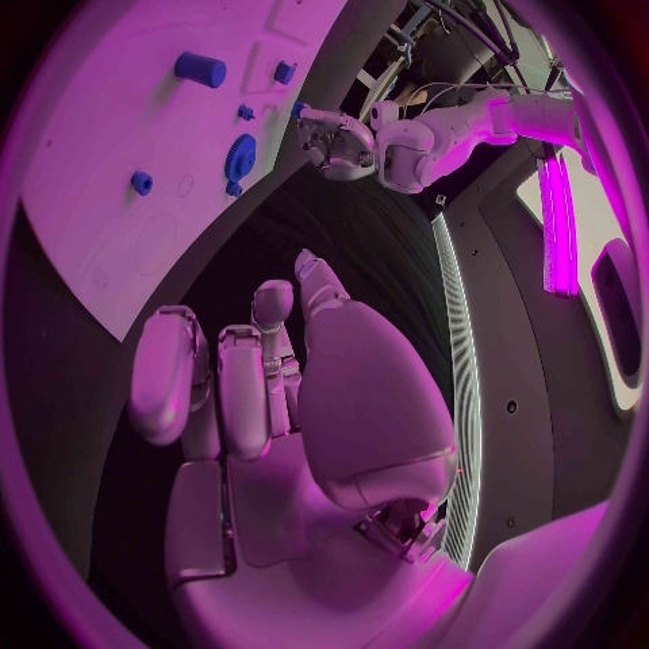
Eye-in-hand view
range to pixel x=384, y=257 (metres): 1.322
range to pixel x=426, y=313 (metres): 1.508
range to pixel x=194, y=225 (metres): 0.207
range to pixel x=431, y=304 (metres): 1.636
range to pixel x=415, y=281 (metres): 1.533
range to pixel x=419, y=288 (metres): 1.555
